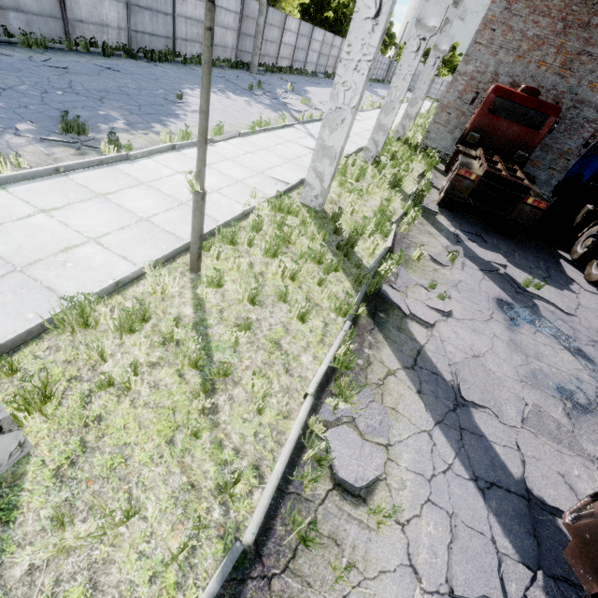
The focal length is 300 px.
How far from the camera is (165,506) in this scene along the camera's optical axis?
2.49 meters

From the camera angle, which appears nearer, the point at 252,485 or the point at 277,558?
the point at 277,558

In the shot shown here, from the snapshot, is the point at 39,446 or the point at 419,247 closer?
the point at 39,446

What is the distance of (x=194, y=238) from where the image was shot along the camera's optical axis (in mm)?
4230

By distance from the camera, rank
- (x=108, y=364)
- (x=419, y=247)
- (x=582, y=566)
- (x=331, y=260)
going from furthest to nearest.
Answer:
(x=419, y=247), (x=331, y=260), (x=108, y=364), (x=582, y=566)

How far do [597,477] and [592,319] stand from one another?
511 cm

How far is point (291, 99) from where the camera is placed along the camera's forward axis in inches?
707

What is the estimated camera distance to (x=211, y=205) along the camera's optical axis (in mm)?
6293

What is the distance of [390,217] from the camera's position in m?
8.12

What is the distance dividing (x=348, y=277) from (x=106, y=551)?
4.80 metres

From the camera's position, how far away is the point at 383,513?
2809 mm

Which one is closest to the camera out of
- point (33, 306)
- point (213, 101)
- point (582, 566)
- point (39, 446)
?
point (582, 566)

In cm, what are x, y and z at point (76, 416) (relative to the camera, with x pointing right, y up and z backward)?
(-208, -109, -279)

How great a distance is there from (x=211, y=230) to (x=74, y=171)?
3070 mm

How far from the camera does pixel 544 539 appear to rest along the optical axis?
311 centimetres

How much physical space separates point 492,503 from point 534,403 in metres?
1.90

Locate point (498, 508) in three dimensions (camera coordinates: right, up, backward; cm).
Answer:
(217, -228, -325)

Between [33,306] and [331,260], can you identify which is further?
[331,260]

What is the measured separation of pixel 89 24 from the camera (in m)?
12.8

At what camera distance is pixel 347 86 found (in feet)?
19.5

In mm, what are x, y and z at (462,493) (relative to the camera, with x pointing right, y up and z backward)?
(1777, -2123, -3258)

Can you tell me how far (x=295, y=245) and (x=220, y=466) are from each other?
411 centimetres

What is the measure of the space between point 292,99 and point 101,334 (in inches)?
759
